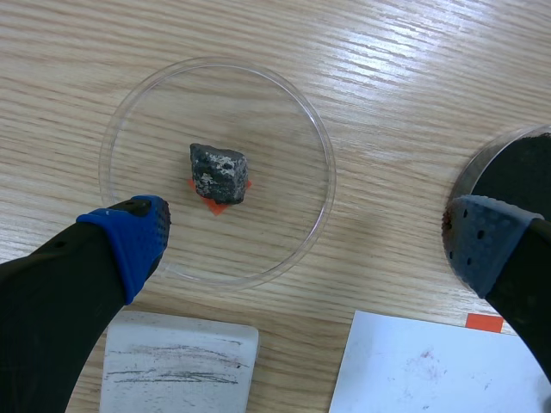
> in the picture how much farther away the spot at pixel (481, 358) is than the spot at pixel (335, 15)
About 3.4 centimetres.
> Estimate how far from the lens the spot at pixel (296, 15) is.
Approximately 13.6 centimetres.
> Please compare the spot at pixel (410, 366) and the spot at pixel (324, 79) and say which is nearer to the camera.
The spot at pixel (324, 79) is closer to the camera.
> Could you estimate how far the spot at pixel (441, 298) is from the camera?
16.4 centimetres, roughly.
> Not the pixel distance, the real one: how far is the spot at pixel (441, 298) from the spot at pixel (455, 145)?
Looks like 7.3 centimetres.
